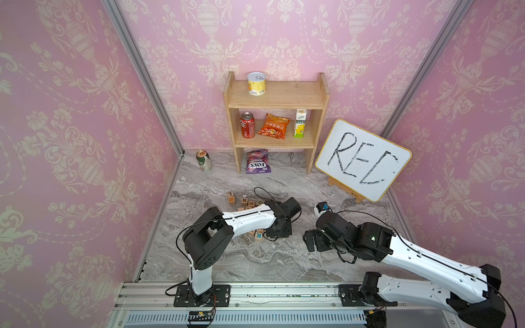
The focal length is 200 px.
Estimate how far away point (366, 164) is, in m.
0.923
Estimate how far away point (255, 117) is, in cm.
108.0
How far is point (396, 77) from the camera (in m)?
0.913
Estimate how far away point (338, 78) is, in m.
0.917
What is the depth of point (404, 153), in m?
0.823
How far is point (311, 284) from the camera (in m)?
0.788
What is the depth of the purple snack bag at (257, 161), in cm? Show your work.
Real size ≈ 12.3 cm
Endpoints: (246, 162), (268, 160)
Size in the image = sqrt((268 - 246)^2 + (162 - 160)^2) = 22 px
Depth = focal length * real size / size in the image = 200 * 12.3 / 22 = 111.8 cm
